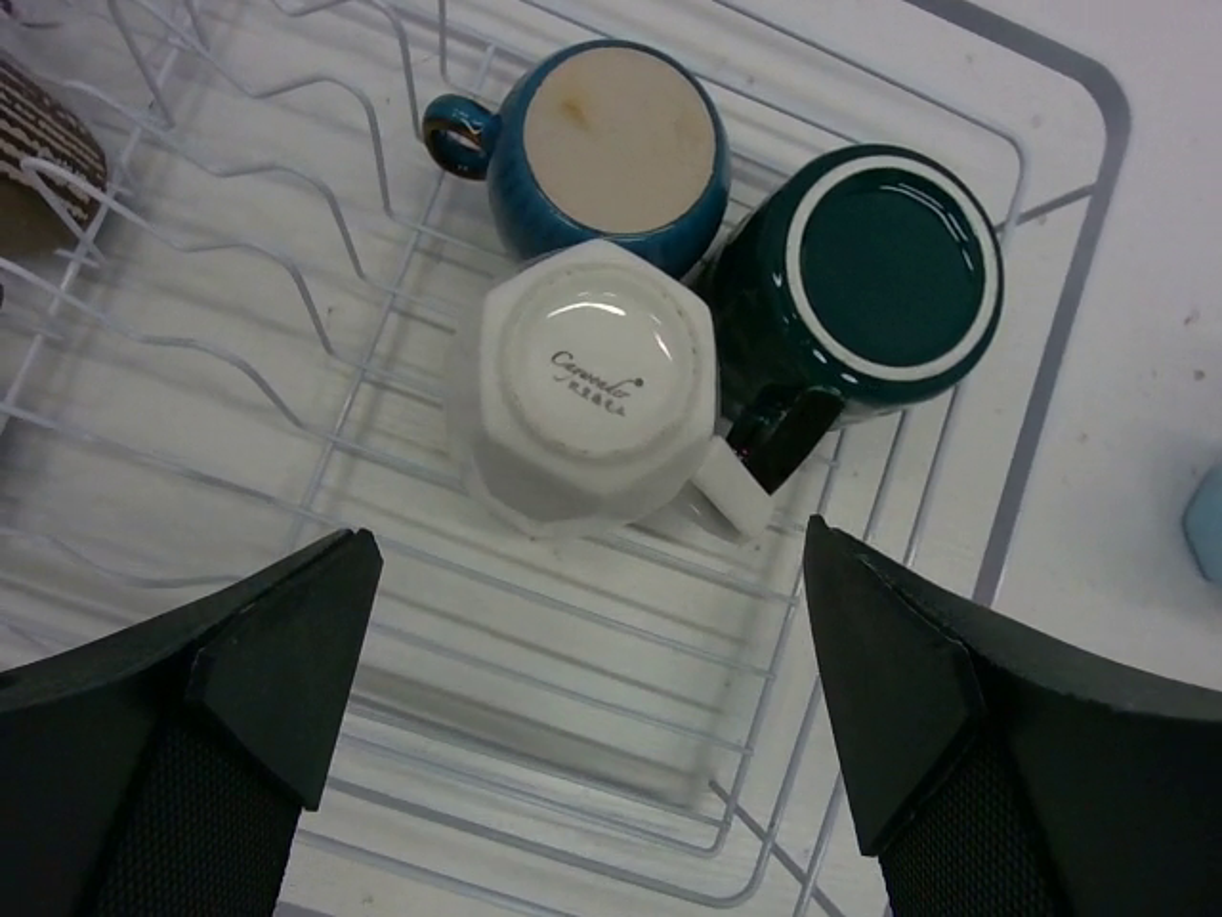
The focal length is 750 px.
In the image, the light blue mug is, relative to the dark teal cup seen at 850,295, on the left.
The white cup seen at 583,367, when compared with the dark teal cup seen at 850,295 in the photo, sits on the left.
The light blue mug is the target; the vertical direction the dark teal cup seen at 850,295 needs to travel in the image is up.
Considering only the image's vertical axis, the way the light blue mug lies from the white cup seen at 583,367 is up.
